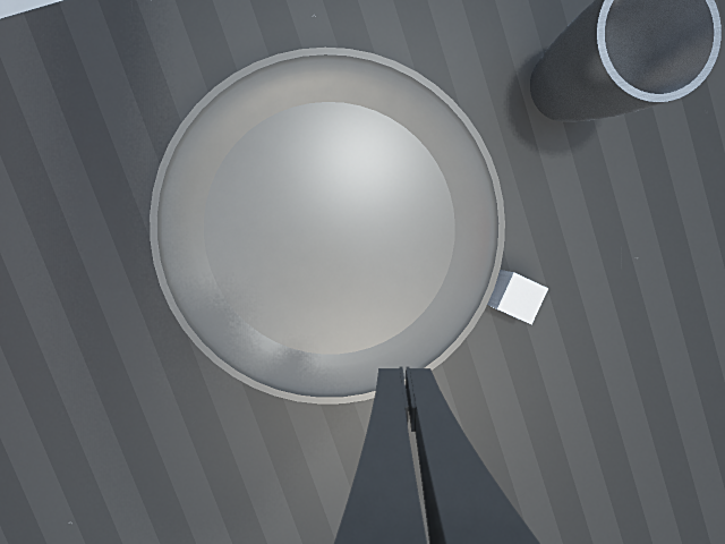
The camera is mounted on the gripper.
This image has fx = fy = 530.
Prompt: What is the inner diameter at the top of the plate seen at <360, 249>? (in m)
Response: 0.225

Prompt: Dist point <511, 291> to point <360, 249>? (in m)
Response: 0.106

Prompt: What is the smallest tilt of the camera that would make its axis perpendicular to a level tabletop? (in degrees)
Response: 8

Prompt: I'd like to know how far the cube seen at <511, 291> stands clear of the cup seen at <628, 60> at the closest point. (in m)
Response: 0.108

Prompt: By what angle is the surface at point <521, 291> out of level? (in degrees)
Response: 0

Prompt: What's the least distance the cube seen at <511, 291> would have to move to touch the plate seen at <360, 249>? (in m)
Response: 0.006

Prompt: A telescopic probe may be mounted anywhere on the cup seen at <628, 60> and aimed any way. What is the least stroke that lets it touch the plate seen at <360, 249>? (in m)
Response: 0.049

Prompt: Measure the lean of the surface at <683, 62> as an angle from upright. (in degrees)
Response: 2

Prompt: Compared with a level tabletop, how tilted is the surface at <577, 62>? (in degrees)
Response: 88

